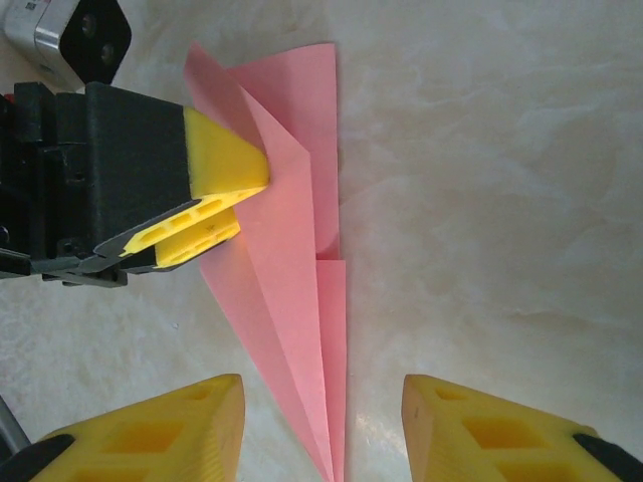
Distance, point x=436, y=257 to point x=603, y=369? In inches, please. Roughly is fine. 2 inches
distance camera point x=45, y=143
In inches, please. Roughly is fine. 5 inches
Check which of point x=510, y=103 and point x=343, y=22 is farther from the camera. Point x=343, y=22
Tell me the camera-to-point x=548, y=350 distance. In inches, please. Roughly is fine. 5 inches
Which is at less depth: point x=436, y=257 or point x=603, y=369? Point x=603, y=369
